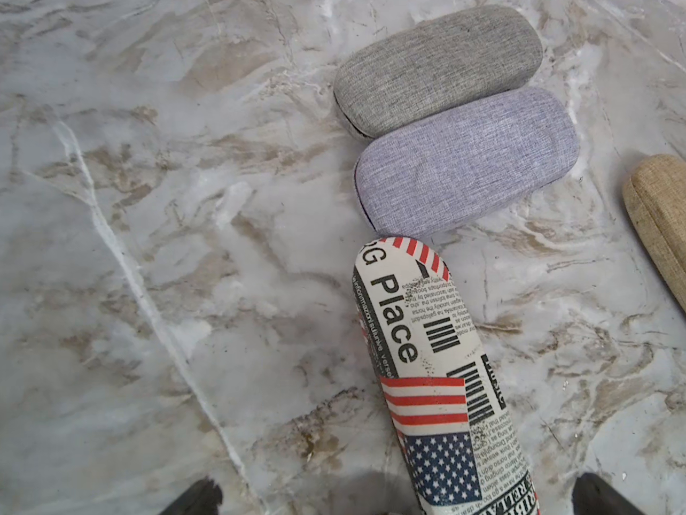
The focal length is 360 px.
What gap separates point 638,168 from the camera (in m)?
0.234

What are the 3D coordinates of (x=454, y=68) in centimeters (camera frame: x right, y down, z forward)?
(7.1, -10.9, 22.7)

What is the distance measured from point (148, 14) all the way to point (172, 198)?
0.407 feet

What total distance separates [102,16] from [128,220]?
0.131 m

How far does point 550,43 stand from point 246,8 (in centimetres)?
24.4

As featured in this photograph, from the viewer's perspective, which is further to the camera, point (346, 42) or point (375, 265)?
point (346, 42)

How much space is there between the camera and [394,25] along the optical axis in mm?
286

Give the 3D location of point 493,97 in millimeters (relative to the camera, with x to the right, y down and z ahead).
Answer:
(95, -93, 222)

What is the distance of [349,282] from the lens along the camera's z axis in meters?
0.209

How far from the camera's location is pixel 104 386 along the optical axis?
181mm

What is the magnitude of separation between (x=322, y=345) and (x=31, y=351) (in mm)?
131

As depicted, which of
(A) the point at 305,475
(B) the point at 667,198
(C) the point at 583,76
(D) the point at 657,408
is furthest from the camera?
(C) the point at 583,76

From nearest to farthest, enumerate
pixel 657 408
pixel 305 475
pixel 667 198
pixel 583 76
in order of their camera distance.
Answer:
1. pixel 305 475
2. pixel 657 408
3. pixel 667 198
4. pixel 583 76

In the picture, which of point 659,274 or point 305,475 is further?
point 659,274

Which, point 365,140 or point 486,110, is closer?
point 486,110

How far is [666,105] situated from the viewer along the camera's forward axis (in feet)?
0.969

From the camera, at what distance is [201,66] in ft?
0.825

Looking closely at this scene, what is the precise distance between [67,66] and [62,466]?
202 millimetres

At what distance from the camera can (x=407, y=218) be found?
0.648 ft

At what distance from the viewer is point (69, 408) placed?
177mm

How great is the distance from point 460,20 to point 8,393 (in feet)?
1.027

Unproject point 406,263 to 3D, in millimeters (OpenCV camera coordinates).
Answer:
(33, 4, 181)

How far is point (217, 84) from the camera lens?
0.248 m
